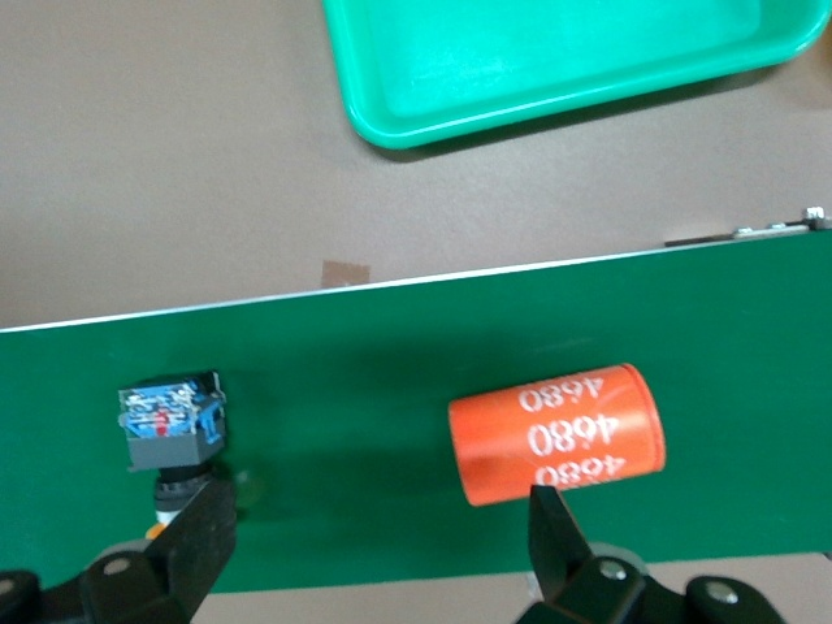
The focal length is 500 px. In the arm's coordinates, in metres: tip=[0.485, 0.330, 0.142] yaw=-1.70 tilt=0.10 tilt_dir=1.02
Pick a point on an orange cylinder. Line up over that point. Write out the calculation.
Orange cylinder: pixel (579, 429)
Going straight down, the gripper lands at: (409, 427)
Offset right in the picture ~ 0.071 m
Offset up in the picture ~ 0.009 m
Picture right, in the arm's axes = (cos(yaw), sin(yaw)) = (cos(-1.70), sin(-1.70)) = (-0.129, -0.992)
Picture up, in the arm's axes = (-sin(yaw), cos(yaw)) = (0.992, -0.129)
Move = offset right * picture right + offset up * picture up = 0.071 * (-0.129, -0.992) + 0.009 * (0.992, -0.129) = (0.000, -0.072) m
New position = tip + move = (0.485, 0.330) + (0.000, -0.072) = (0.485, 0.258) m
Distance to move = sqrt(0.000**2 + (-0.072)**2) = 0.072 m
Lined up to begin with (within 0.02 m)? 0.072 >= 0.02, so no
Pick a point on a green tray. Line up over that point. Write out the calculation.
Green tray: pixel (432, 70)
Going straight down, the gripper lands at: (409, 427)
Offset right in the picture ~ 0.011 m
Offset up in the picture ~ 0.190 m
Picture right, in the arm's axes = (cos(yaw), sin(yaw)) = (cos(-1.70), sin(-1.70)) = (-0.129, -0.992)
Picture up, in the arm's axes = (-sin(yaw), cos(yaw)) = (0.992, -0.129)
Move = offset right * picture right + offset up * picture up = 0.011 * (-0.129, -0.992) + 0.190 * (0.992, -0.129) = (0.187, -0.035) m
New position = tip + move = (0.485, 0.330) + (0.187, -0.035) = (0.672, 0.295) m
Distance to move = sqrt(0.187**2 + (-0.035)**2) = 0.190 m
Lined up to begin with (within 0.02 m)? 0.190 >= 0.02, so no
